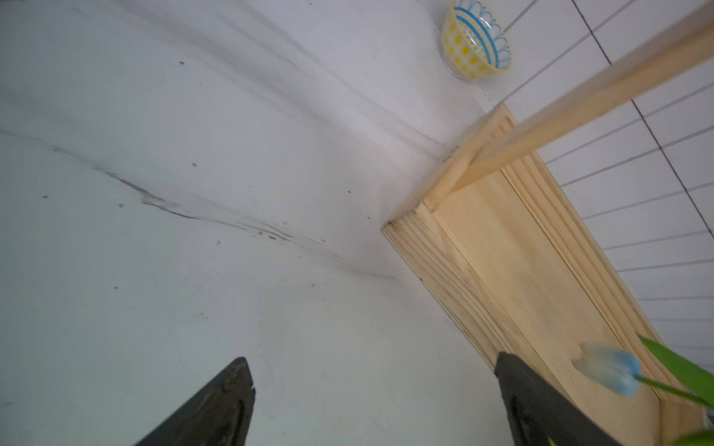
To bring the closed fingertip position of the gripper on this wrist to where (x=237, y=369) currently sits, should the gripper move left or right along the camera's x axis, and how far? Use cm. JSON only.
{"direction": "left", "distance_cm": 4.5}

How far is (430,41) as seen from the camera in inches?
14.69

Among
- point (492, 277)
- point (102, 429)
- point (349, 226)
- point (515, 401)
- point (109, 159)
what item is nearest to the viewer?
point (515, 401)

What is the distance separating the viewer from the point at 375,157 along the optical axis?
259mm

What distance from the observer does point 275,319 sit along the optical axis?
17.9 centimetres

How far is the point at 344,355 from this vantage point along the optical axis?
19.7cm

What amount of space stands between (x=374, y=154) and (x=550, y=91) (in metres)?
0.28

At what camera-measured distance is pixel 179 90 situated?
18.2 centimetres

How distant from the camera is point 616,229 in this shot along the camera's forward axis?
43.0 cm

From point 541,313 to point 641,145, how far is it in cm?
25.4

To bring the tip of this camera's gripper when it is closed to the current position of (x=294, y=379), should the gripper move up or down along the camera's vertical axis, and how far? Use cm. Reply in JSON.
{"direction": "down", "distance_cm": 5.2}

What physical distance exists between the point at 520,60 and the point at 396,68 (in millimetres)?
173

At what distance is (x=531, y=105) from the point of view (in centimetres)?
36.5

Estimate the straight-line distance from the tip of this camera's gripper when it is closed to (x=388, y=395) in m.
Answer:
0.14

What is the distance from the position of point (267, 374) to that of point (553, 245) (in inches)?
15.70

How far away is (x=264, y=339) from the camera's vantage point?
6.82 inches

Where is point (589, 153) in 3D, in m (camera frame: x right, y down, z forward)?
(0.330, -0.098, 0.372)

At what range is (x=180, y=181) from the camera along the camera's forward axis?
16.9cm

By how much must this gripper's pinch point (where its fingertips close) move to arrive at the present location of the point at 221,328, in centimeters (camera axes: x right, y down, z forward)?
(-9.5, 1.3, 6.7)

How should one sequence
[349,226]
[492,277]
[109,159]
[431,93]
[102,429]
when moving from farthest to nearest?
[431,93], [492,277], [349,226], [109,159], [102,429]

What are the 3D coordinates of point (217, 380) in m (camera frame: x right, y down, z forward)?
(-0.047, 0.046, 0.078)

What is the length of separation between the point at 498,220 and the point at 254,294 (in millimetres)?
301

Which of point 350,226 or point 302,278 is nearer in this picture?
point 302,278

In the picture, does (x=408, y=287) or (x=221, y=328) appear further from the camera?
(x=408, y=287)

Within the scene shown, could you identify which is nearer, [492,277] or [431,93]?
[492,277]

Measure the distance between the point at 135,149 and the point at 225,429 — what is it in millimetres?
169

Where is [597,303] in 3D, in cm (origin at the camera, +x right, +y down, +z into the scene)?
(35.5, 11.4, 38.5)
